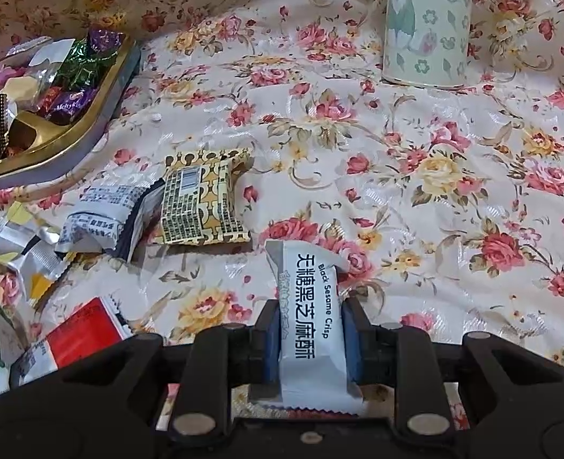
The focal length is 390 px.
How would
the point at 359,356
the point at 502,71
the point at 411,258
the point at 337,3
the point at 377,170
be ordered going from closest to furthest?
the point at 359,356, the point at 411,258, the point at 377,170, the point at 502,71, the point at 337,3

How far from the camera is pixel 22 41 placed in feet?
1.121

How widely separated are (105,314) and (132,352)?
4.41 inches

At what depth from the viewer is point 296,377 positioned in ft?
0.367

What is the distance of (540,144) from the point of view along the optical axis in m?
0.210

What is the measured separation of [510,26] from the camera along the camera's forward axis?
244mm

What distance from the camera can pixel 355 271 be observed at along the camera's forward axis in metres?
0.182

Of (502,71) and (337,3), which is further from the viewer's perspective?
(337,3)

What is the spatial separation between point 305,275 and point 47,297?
15.3 centimetres

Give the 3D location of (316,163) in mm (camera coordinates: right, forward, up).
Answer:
(20, 226, 38)

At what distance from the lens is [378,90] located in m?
0.250

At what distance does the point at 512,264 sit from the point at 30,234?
0.862 ft

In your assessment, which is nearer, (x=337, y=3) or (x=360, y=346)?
(x=360, y=346)

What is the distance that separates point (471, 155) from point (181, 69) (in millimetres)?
248

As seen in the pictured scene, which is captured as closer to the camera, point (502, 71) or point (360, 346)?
point (360, 346)

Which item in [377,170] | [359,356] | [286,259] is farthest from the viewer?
[377,170]

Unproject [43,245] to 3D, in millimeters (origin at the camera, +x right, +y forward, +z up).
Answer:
(-140, 204, -11)

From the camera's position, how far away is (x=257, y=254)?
19.5 centimetres

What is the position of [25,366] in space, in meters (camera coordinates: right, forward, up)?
(-0.130, 0.162, -0.069)

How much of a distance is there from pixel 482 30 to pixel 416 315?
0.241 metres

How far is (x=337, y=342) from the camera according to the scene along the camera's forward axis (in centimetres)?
11.8

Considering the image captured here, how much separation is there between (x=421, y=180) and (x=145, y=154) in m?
0.173

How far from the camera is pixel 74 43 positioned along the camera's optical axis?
26.0 centimetres
